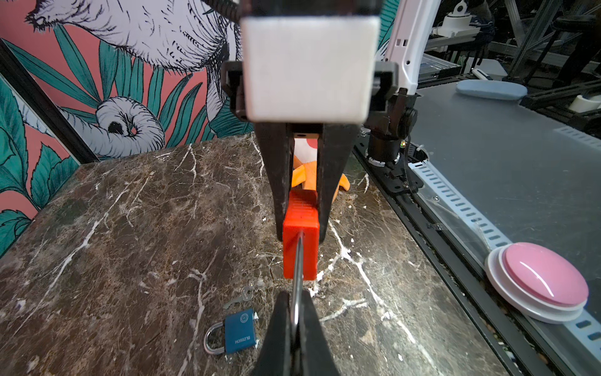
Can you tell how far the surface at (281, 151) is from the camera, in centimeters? Roughly 11.8 centimeters
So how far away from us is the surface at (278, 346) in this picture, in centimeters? Roughly 6.4 centimeters
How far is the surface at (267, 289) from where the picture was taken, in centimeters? Roughly 29.9 centimeters
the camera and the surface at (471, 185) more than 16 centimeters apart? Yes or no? Yes
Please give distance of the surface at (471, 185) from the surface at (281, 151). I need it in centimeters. Roughly 44.2 centimeters
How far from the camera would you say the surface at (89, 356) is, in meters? Roughly 0.262 meters
